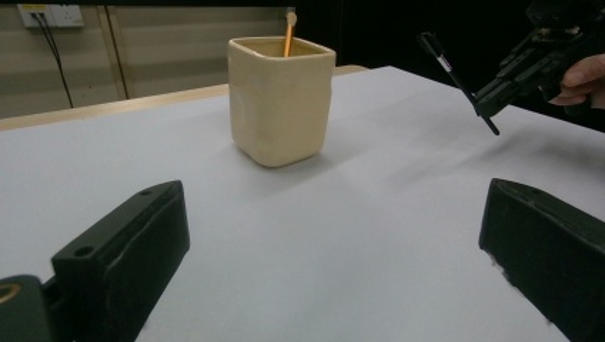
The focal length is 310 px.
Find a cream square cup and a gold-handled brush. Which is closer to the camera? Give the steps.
Cream square cup: pixel (280, 86), depth ≈ 25.8 cm
Gold-handled brush: pixel (290, 14), depth ≈ 32.0 cm
Depths: 25.8 < 32.0
Closer: cream square cup
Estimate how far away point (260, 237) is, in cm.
23.4
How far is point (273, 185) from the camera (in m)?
0.290
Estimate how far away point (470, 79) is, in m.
1.111
